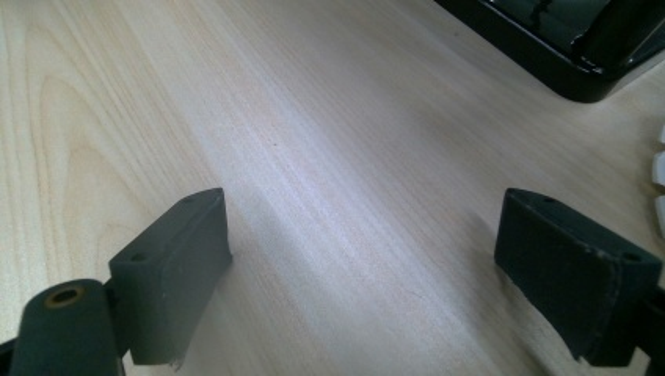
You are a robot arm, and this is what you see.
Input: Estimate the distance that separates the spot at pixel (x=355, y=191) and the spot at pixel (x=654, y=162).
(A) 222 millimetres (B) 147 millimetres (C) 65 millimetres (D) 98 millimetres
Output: D
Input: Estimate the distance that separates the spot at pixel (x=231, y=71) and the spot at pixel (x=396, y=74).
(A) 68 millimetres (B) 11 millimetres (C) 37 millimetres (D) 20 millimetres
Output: A
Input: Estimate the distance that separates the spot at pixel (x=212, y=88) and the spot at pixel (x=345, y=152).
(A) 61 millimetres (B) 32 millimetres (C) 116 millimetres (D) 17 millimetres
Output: A
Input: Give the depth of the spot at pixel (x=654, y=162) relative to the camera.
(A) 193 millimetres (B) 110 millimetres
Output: B
